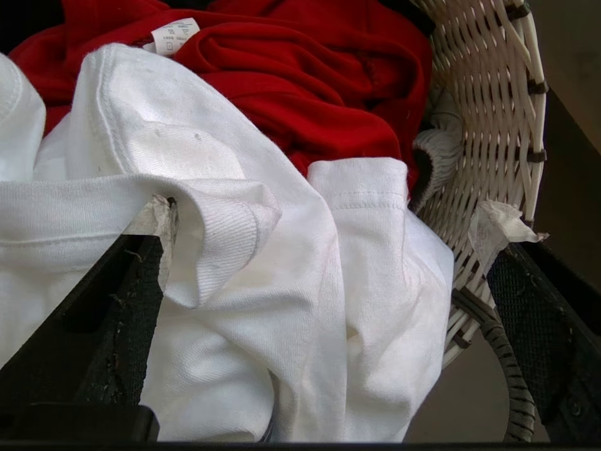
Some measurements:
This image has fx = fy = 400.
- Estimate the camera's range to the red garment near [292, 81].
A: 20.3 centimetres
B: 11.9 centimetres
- A
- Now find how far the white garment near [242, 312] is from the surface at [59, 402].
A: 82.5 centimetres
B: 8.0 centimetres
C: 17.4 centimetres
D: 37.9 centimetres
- B
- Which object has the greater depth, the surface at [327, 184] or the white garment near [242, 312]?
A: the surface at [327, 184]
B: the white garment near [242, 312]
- A
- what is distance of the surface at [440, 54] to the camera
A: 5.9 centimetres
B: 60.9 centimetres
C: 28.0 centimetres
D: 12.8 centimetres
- C
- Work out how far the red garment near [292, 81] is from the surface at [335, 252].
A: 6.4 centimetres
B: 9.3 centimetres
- B
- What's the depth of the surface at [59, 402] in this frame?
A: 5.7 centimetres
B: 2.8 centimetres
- A
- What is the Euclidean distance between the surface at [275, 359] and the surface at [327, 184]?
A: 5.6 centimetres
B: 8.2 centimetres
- B
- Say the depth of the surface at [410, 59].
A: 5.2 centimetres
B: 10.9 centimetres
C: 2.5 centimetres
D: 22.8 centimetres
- D
